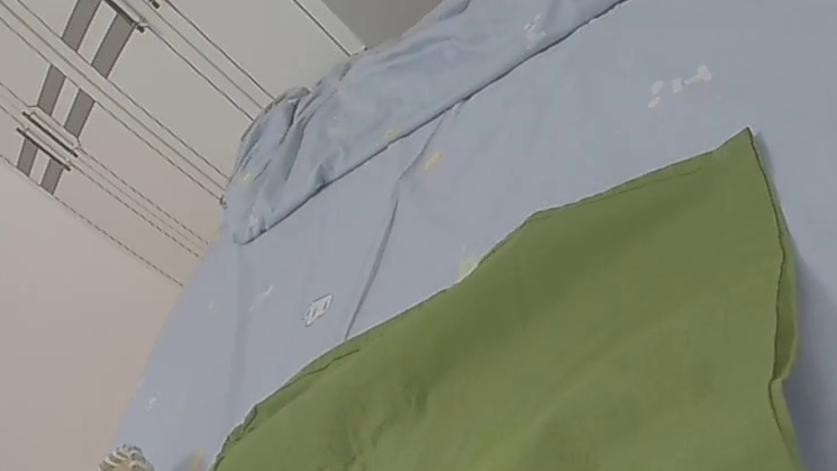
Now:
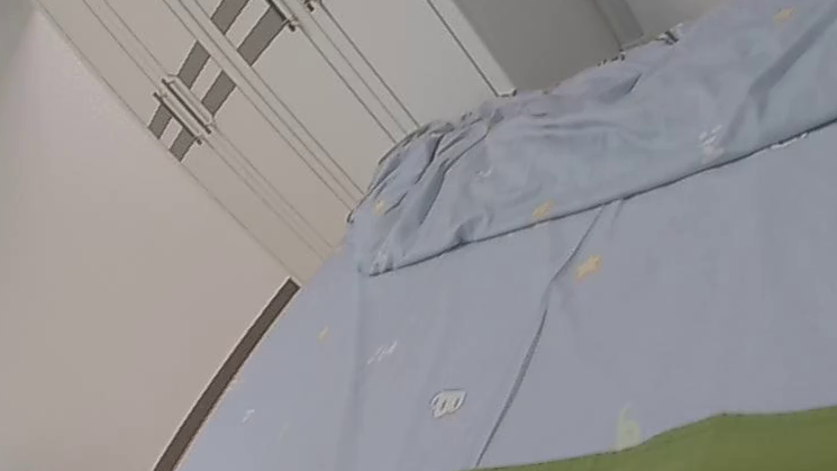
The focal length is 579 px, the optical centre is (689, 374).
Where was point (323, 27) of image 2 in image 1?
[170, 22]
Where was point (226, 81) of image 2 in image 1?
[85, 99]
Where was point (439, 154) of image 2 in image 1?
[297, 116]
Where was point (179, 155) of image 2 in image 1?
[50, 188]
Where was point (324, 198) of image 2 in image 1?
[198, 199]
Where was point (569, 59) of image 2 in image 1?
[417, 11]
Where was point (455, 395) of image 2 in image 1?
[324, 300]
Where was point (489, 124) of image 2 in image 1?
[339, 76]
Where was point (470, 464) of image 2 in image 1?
[337, 347]
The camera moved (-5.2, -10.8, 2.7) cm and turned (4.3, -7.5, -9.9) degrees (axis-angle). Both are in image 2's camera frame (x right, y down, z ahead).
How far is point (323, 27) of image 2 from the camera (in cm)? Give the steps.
In image 1: (170, 22)
Lens distortion: too large to triangulate
Estimated depth ≈ 113.3 cm
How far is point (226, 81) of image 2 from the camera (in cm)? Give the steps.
In image 1: (85, 99)
Lens distortion: too large to triangulate
Estimated depth ≈ 131.8 cm
